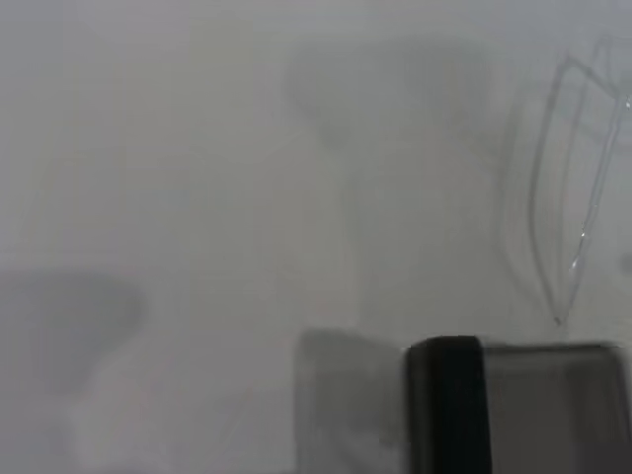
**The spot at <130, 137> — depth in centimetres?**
Depth: 26.3 cm.

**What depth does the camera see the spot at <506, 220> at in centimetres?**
28.2 cm, roughly.

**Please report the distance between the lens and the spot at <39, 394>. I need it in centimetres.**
Roughly 22.8 cm from the viewpoint.

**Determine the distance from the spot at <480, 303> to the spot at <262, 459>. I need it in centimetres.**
Looks like 11.5 cm.

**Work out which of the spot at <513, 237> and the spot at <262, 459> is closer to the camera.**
The spot at <262, 459>.

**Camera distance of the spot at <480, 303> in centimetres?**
About 26.7 cm from the camera.

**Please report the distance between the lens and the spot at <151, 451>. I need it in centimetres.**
22.8 cm or so.

